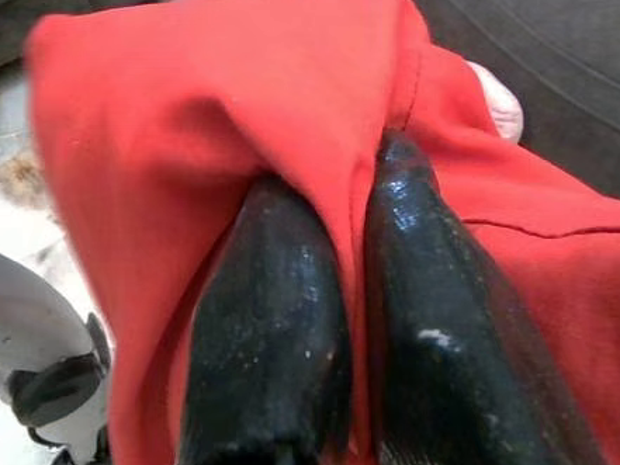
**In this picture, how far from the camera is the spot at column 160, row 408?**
Maybe 10.1 cm.

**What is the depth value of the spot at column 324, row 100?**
Around 7.9 cm.

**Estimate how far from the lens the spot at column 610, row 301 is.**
Estimated at 7.3 cm.

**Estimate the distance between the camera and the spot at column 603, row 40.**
It's roughly 57.0 cm from the lens.

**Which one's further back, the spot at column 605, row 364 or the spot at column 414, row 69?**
The spot at column 414, row 69 sits farther back.

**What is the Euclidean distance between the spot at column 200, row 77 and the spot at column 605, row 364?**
~6.6 cm

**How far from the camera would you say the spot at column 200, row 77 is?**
Its depth is about 8.2 cm.

